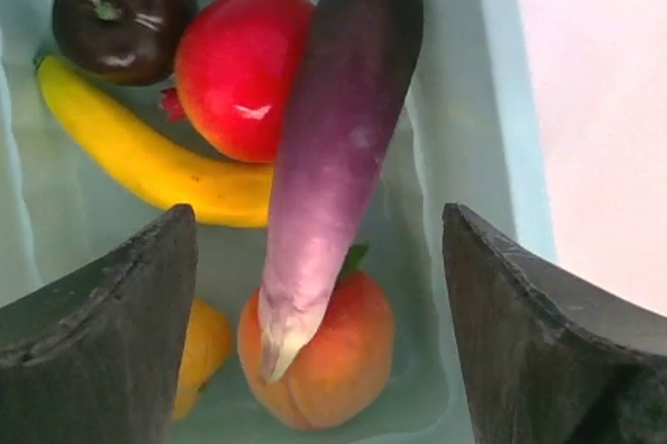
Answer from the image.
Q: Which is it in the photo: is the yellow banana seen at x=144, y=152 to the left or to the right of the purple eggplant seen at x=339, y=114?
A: left
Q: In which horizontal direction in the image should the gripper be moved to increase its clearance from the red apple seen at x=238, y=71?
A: right
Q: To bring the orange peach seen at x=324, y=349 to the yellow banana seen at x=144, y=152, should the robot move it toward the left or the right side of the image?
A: left
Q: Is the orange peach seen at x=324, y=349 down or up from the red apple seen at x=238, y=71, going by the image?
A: down
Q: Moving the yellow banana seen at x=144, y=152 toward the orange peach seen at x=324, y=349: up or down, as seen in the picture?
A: down
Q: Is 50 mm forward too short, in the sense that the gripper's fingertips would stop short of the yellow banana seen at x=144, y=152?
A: yes
